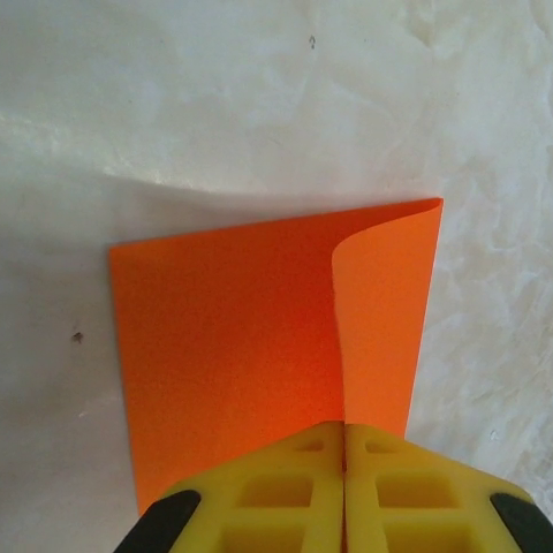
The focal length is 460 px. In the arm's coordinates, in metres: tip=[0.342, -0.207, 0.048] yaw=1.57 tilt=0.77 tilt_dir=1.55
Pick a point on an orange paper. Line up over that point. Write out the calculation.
Orange paper: at (263, 331)
Spot straight below the gripper: (258, 376)
Gap right in the image ~ 0.003 m
Gap up in the image ~ 0.013 m
Image right, in the arm's axes = (cos(yaw), sin(yaw)) = (cos(1.57), sin(1.57)) = (0.001, 1.000)
Image up, in the arm's axes = (-sin(yaw), cos(yaw)) = (-1.000, 0.001)
Move = gap right * image right + gap up * image up = 0.003 * (0.001, 1.000) + 0.013 * (-1.000, 0.001) = (-0.013, 0.003) m
New position = tip + move = (0.342, -0.207) + (-0.013, 0.003) = (0.329, -0.204) m
Distance to move = sqrt((-0.013)**2 + 0.003**2) = 0.013 m
Already lined up (within 0.02 m)? 0.013 < 0.02, so yes
